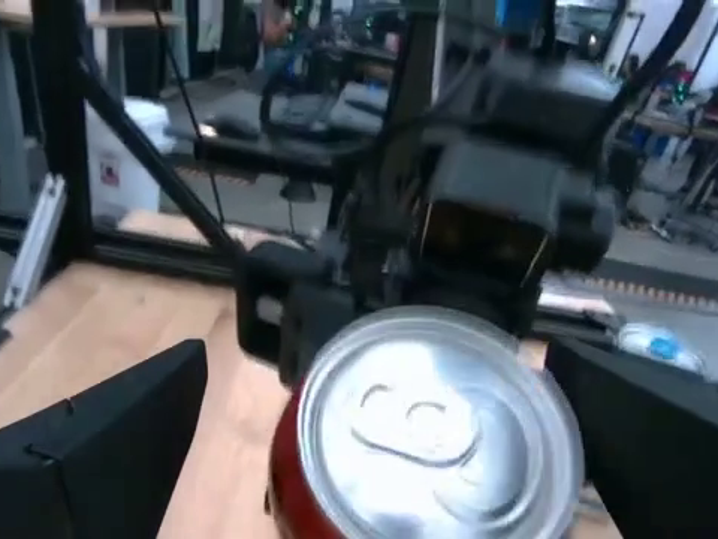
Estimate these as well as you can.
Which of these two is further from the camera: the spot at pixel <93, 475>, the spot at pixel <528, 139>?
=> the spot at pixel <528, 139>
Which of these two is further from the camera: the spot at pixel <418, 324>, the spot at pixel <326, 122>?
=> the spot at pixel <326, 122>
Which of these two is further from the camera: the spot at pixel <265, 244>, the spot at pixel <428, 418>?
=> the spot at pixel <265, 244>
